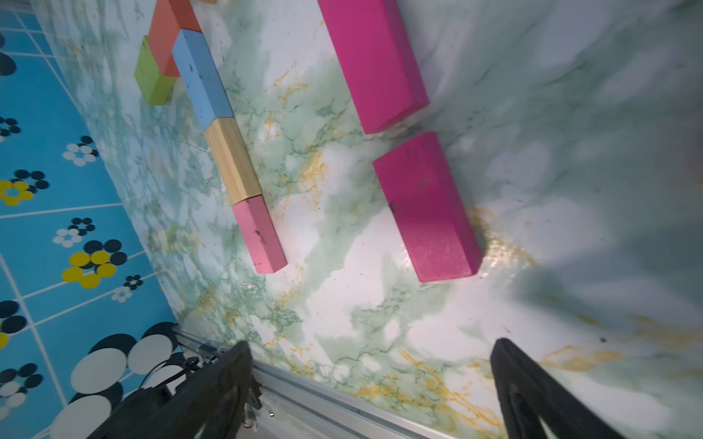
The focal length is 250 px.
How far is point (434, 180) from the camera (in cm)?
10.2
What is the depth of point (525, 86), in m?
0.089
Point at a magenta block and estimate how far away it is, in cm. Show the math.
Position in the image: (364, 23)
Edge pixels: (342, 68), (409, 44)
Size in the image = sqrt((409 - 342)^2 + (68 - 44)^2) = 71 px
Physical size ≈ 3.0 cm
Depth = focal length * physical size / size in the image = 250 * 3.0 / 71 = 10.6 cm
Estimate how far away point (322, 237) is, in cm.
17.4
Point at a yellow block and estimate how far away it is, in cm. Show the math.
Position in the image: (223, 136)
Edge pixels: (216, 164), (247, 153)
Size in the image = sqrt((247 - 216)^2 + (164 - 153)^2) = 33 px
Physical size ≈ 2.7 cm
Depth = focal length * physical size / size in the image = 250 * 2.7 / 33 = 20.5 cm
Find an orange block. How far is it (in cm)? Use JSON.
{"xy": [174, 15], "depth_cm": 17.6}
